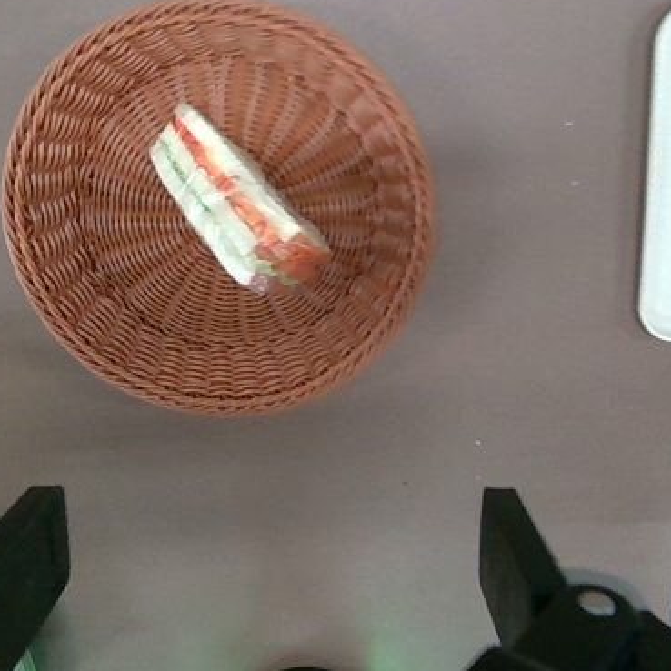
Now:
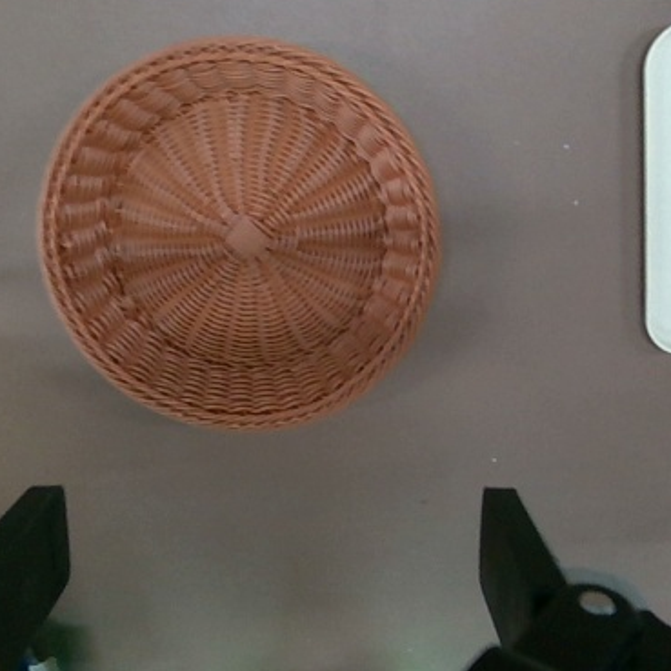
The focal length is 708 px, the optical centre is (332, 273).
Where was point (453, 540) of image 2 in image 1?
[433, 521]
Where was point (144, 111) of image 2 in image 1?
[118, 74]
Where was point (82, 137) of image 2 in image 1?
[50, 101]
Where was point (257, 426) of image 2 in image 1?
[237, 411]
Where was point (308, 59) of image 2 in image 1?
[299, 23]
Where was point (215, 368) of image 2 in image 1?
[193, 348]
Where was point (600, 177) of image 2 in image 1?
[603, 157]
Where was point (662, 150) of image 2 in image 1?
[669, 131]
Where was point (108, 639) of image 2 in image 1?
[79, 615]
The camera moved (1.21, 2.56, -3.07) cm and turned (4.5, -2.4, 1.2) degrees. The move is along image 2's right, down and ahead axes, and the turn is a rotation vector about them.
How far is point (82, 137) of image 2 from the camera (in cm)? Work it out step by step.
Match in image 1: (50, 101)
Lens distortion: small
Without the rotation = (50, 101) rotated by (-4.5, 2.4, -1.2) degrees = (85, 167)
Shift in y = 167 - 137 = 30 px
Pixels from centre = 167 - 273 = -106 px
Depth = (focal length * move down - pixels from centre * move ahead) / shift = (708 * 2.56 - (-106) * (-3.07)) / 30 = (1812.48 - 325.42) / 30 = 1487.06 / 30 = 49.6 cm
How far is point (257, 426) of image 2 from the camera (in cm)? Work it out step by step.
Match in image 1: (237, 411)
Lens distortion: small
Without the rotation = (237, 411) rotated by (-4.5, 2.4, -1.2) degrees = (269, 471)
Shift in y = 471 - 426 = 45 px
Pixels from centre = 471 - 273 = 198 px
Depth = (focal length * move down - pixels from centre * move ahead) / shift = (708 * 2.56 - 198 * (-3.07)) / 45 = (1812.48 - (-607.86)) / 45 = 2420.34 / 45 = 53.8 cm
